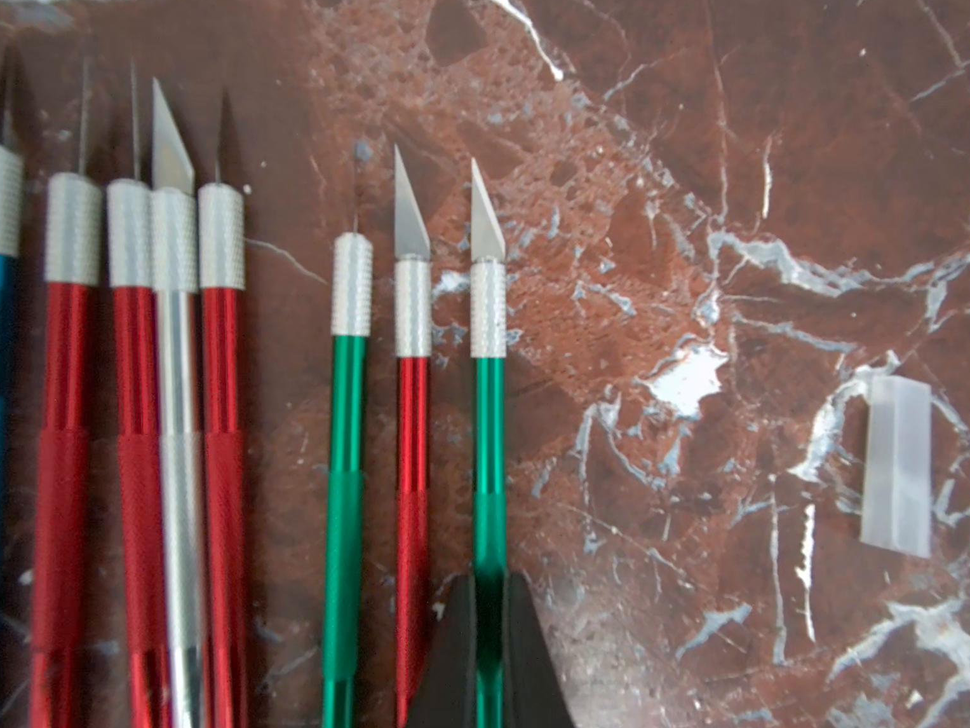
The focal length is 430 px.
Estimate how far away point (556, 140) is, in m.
0.106
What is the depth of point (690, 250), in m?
0.109
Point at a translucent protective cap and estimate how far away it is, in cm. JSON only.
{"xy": [895, 528], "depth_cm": 10.6}
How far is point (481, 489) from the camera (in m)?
0.095
